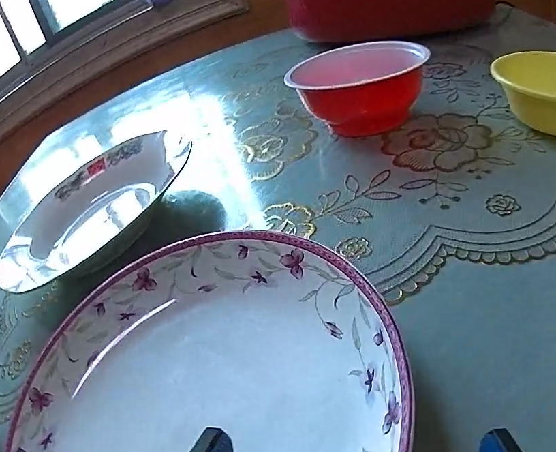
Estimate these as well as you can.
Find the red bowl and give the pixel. (x=361, y=86)
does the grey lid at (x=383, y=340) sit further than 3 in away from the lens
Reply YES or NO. no grey lid in this image
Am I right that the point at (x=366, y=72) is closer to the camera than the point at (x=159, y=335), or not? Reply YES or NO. NO
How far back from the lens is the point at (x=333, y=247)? about 9.1 in
